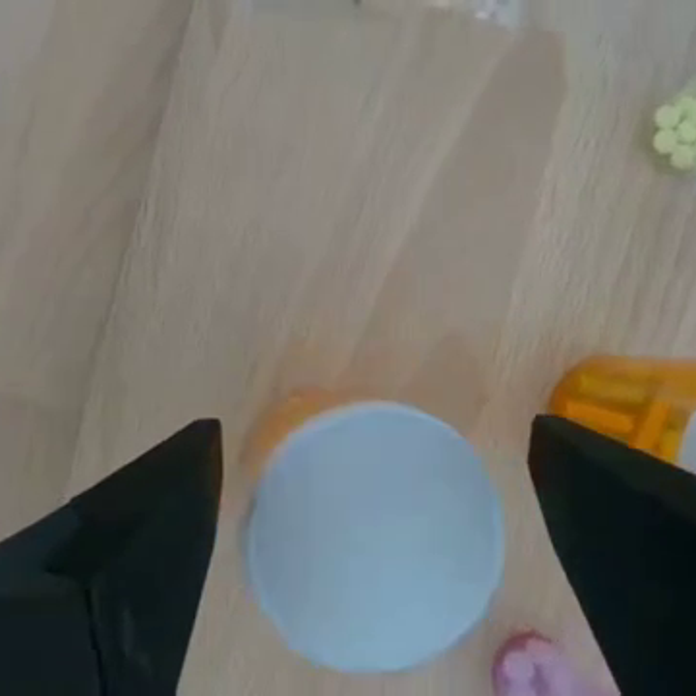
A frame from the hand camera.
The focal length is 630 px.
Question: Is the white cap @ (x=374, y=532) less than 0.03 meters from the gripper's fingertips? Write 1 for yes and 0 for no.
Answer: 1

